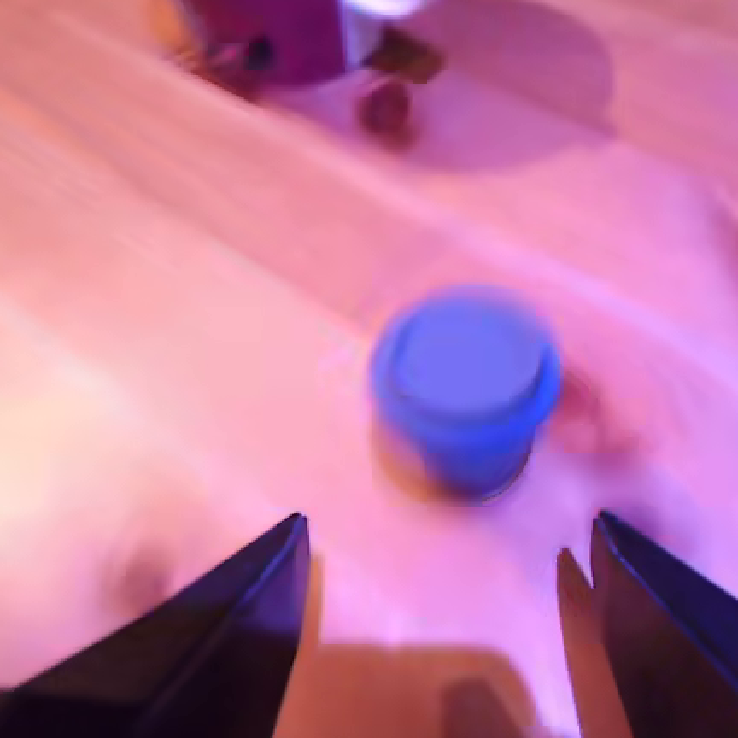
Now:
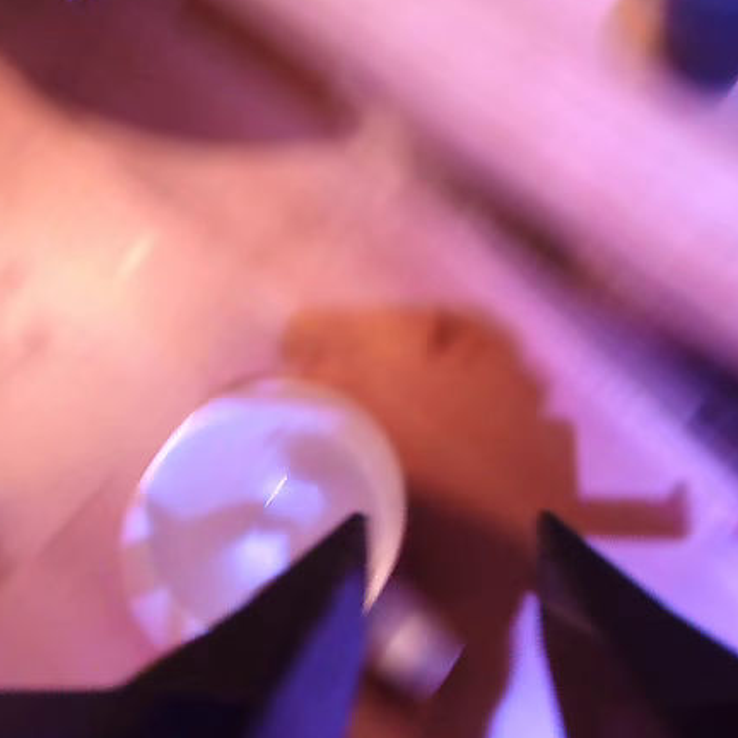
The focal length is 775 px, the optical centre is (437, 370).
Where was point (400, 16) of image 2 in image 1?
out of view
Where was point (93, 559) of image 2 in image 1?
[32, 82]
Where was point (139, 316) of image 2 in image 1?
out of view
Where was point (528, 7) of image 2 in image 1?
out of view
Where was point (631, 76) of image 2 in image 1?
out of view
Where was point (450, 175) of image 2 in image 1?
out of view
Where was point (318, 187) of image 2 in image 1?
out of view
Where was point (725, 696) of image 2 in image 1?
on the gripper
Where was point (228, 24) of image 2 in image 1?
out of view
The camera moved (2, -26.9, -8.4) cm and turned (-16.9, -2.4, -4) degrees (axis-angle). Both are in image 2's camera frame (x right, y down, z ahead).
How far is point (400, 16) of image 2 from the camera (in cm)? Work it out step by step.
Same point in image 1: out of view, so can't triangulate
Depth by eye ≈ 22.1 cm
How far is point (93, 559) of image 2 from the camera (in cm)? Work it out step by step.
Same point in image 1: (32, 82)
Lens distortion: small
Without the rotation = (32, 82) rotated by (16.9, 2.4, 4) degrees = (37, -243)
Parallax in y = -243 - 559 = -802 px
Pixels from centre = -243 - 370 = -613 px
Depth = (focal length × move down - pixels from centre × move ahead) / parallax = (775 × (-26.9) - (-613) × (-8.4)) / (-802) = (-20847.5 - 5149.2) / (-802) = -25996.7 / (-802) = 32.4 cm
